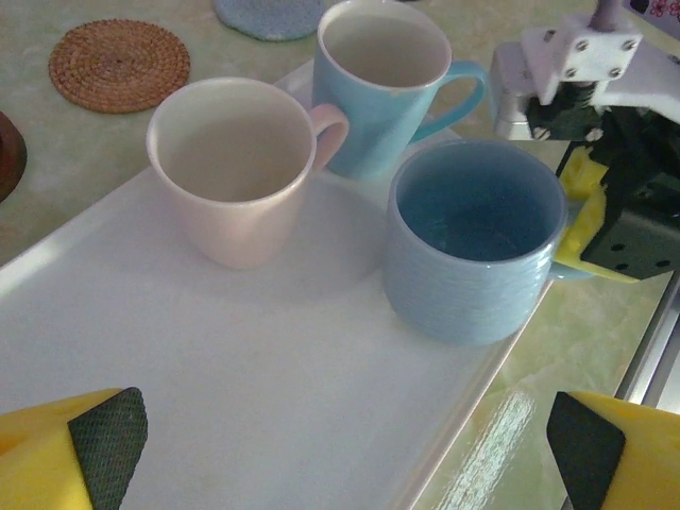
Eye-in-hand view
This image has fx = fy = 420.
What's the minimum gripper opening that fits around the dark blue cup @ 475,242, in inches? 3.4 inches
What's the minimum gripper opening that fits around the cream cup @ 236,165, in inches? 3.3 inches
Report the depth value at the brown woven coaster @ 119,64. (in inches) The camera is 13.5 inches from the brown woven coaster @ 119,64.
Length of the dark blue cup @ 475,242, in inches? Around 5.0 inches long.
Depth estimate for the white tray @ 213,393, please. (in inches) Roughly 9.7 inches from the viewpoint.
What is the true 3D distance from the cream cup @ 236,165 to the white tray @ 213,393, in inches? Around 5.6 inches, point to point.
